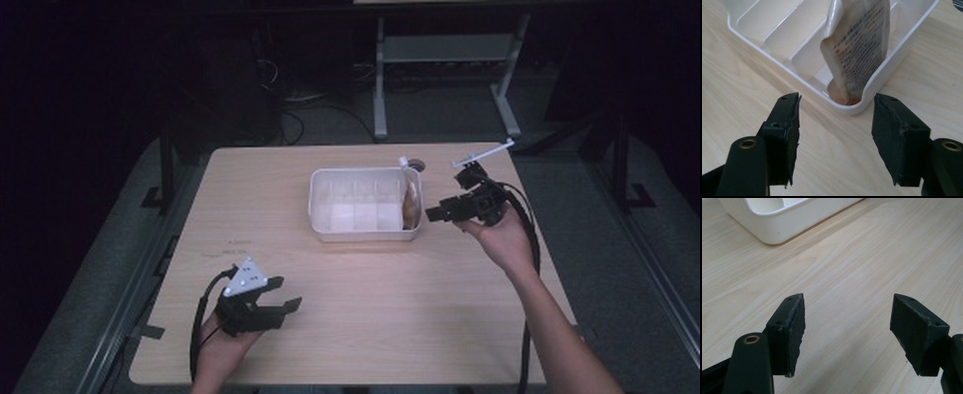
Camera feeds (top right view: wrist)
As far as I can tell, the white divided bin near (758, 13) is 26.9 centimeters from the camera.
distance from the point at (907, 19) to the white divided bin near (758, 13) is roughly 19.1 centimeters
The 3D distance between the point at (781, 90) and the point at (816, 136) comes to 8.2 centimeters.
Comparing the point at (905, 75) with the tan printed pouch near (860, 42), the nearer to the camera is the tan printed pouch near (860, 42).
The point at (907, 19) sits 24.3 centimeters from the camera.
Seen from the camera, of the point at (780, 2) and the point at (703, 12) the further one is the point at (703, 12).
In this image, the depth of the point at (781, 90) is roughly 27.9 centimeters.
